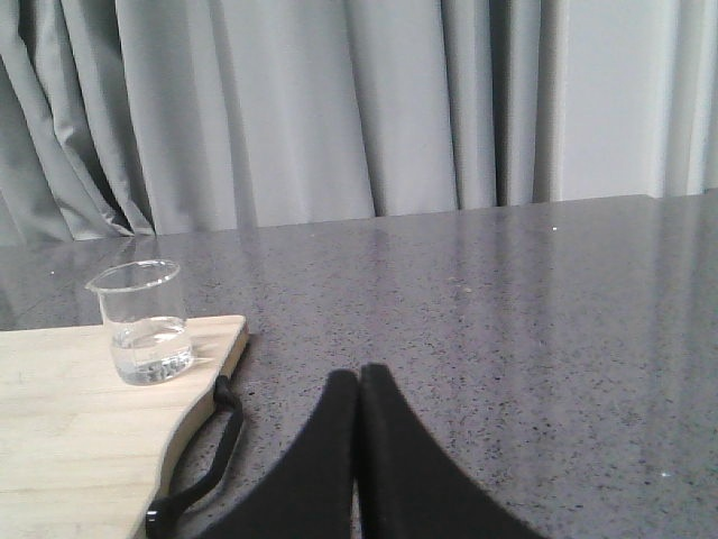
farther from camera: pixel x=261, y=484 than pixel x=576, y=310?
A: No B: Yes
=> A
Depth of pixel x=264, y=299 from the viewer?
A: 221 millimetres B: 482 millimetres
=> B
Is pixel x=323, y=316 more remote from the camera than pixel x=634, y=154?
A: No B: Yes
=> A
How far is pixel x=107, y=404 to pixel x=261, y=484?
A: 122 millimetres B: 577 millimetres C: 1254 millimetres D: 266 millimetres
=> D
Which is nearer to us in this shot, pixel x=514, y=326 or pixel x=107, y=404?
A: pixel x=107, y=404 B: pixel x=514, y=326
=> A
